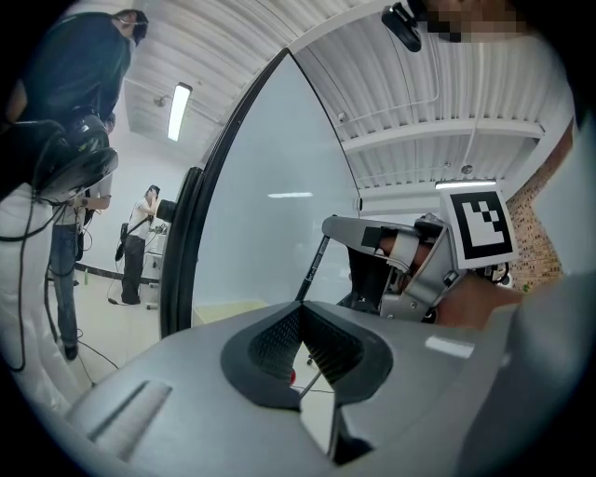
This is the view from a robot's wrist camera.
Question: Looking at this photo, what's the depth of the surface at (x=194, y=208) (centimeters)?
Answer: The depth is 14.6 centimeters.

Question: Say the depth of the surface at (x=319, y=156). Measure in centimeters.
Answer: It's 46.4 centimeters away.

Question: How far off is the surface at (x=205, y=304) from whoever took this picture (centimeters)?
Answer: Roughly 16.1 centimeters from the viewpoint.

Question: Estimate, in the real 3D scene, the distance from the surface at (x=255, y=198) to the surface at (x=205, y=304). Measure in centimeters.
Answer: Around 18.5 centimeters, point to point.

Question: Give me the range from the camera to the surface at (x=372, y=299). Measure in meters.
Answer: The depth is 0.147 meters.

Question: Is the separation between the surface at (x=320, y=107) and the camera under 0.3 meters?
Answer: No

